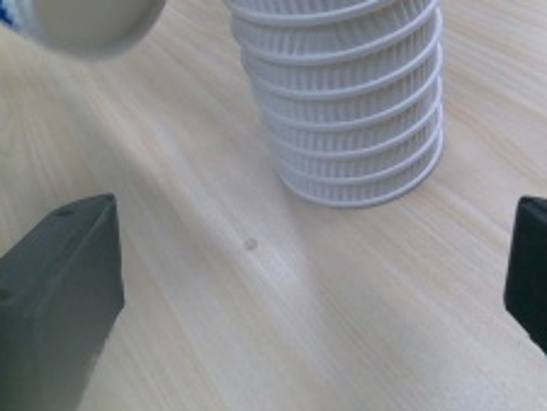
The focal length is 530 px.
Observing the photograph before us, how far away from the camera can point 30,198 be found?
0.921ft

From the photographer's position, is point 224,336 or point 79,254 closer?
point 79,254

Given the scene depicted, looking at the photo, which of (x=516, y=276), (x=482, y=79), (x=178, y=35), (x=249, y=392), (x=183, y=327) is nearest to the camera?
(x=516, y=276)

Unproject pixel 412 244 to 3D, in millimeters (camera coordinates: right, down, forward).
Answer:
(54, 15, 208)

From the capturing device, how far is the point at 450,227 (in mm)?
209

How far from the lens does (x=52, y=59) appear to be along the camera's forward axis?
1.254 feet

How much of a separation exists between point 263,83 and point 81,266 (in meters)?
0.132

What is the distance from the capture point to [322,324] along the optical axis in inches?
7.67

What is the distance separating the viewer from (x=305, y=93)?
0.610 feet

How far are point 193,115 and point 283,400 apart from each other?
171mm

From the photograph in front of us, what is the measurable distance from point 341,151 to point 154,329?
0.102 meters

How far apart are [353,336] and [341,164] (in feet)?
0.218

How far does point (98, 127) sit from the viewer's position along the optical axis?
1.016ft

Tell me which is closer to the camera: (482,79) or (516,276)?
(516,276)

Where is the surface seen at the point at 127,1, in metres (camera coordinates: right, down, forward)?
(-0.048, -0.067, 0.171)

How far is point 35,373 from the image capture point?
0.065 m

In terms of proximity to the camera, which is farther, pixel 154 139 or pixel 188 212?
pixel 154 139

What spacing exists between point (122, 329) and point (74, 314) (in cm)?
14.5

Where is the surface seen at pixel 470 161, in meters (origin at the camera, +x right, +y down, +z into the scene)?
(0.085, -0.019, 0.229)

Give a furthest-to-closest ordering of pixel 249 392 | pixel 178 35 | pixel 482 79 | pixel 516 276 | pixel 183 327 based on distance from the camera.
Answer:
pixel 178 35, pixel 482 79, pixel 183 327, pixel 249 392, pixel 516 276

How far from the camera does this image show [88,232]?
0.271ft

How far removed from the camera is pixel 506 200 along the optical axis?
0.212 meters
